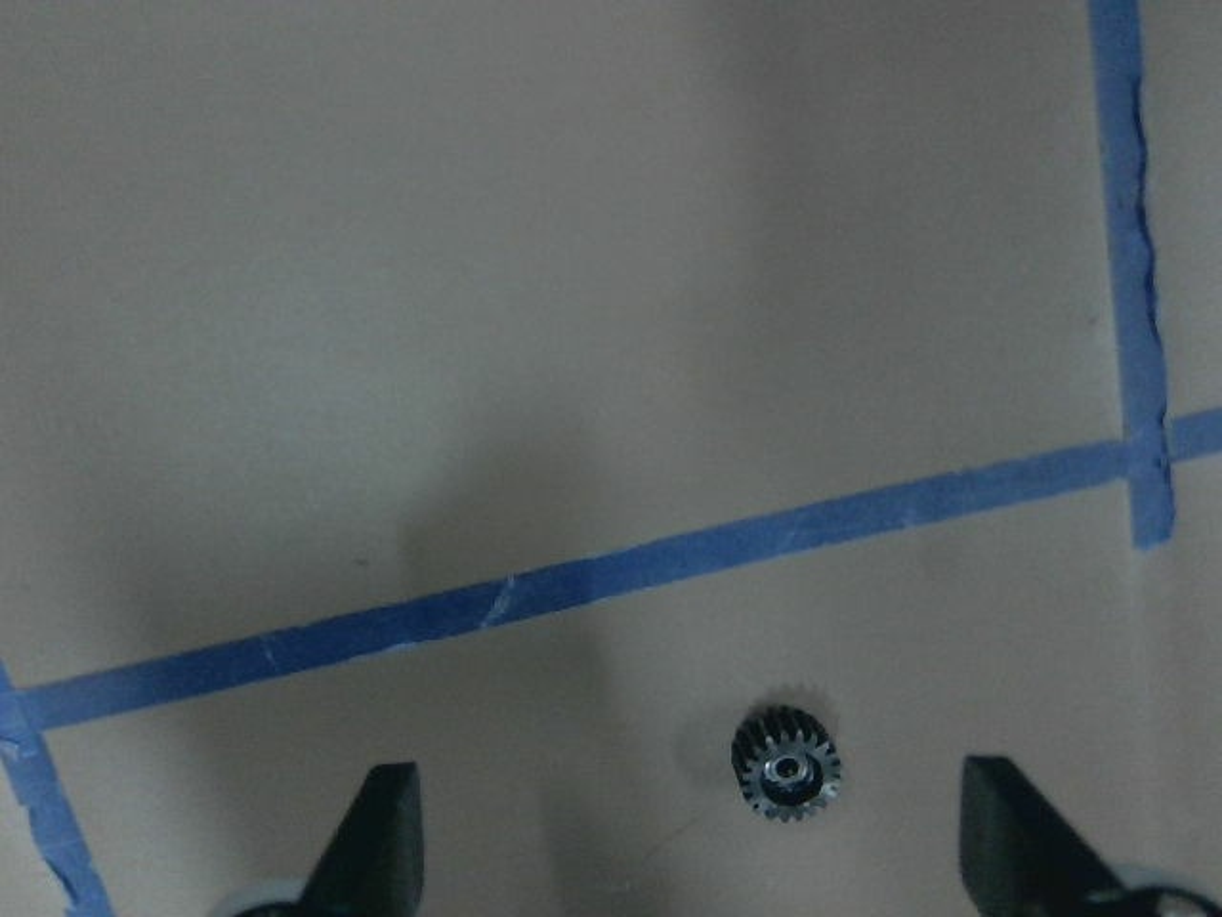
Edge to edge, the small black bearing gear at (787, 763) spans 2.1 centimeters.
